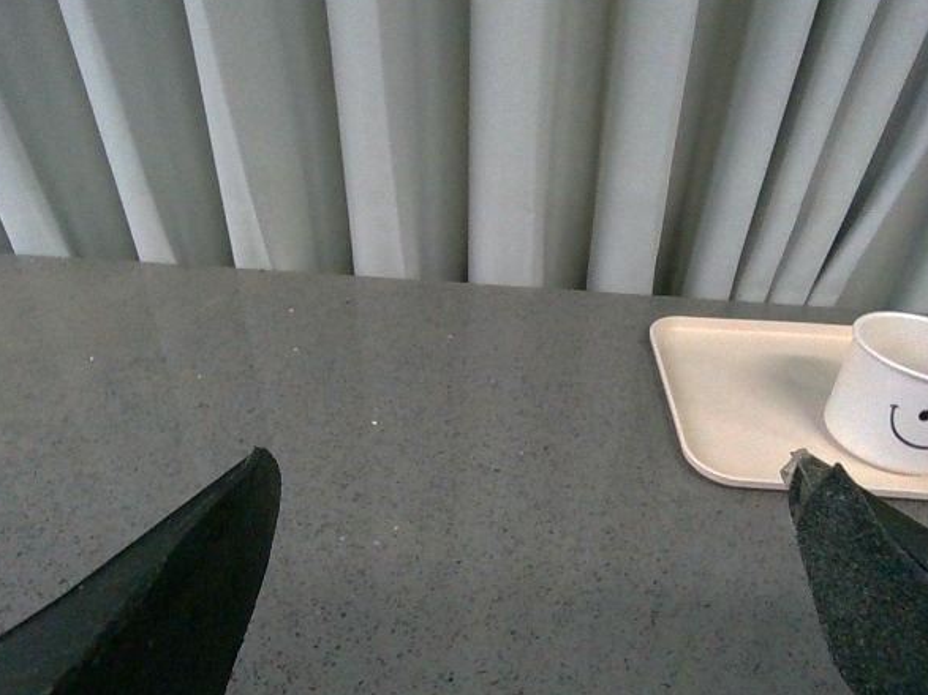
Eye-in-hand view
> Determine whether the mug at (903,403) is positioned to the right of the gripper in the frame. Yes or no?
Yes.
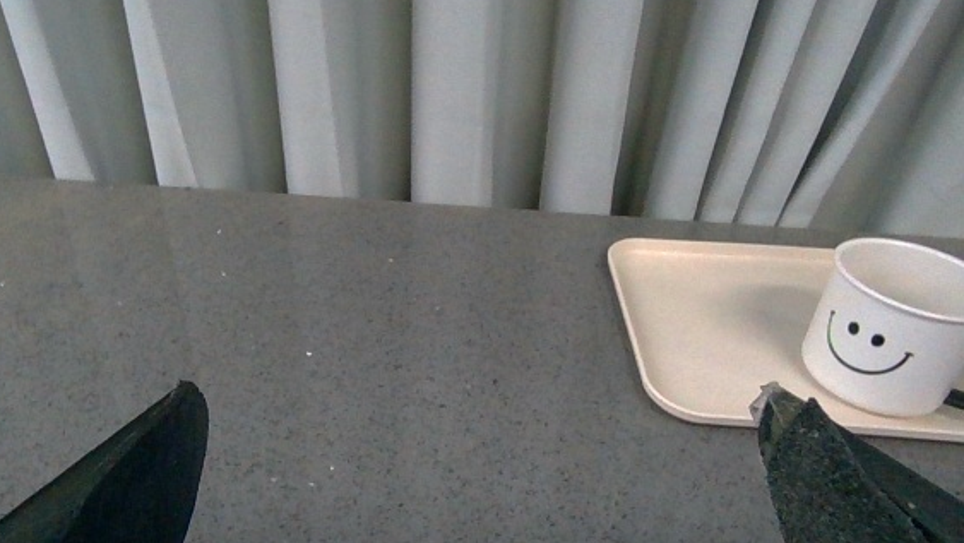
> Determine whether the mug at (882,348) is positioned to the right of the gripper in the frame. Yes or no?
Yes.
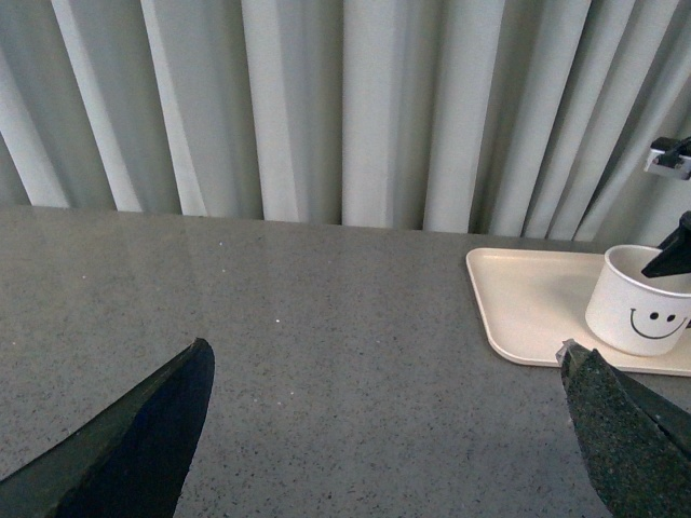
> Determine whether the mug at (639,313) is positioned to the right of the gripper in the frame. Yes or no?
Yes.
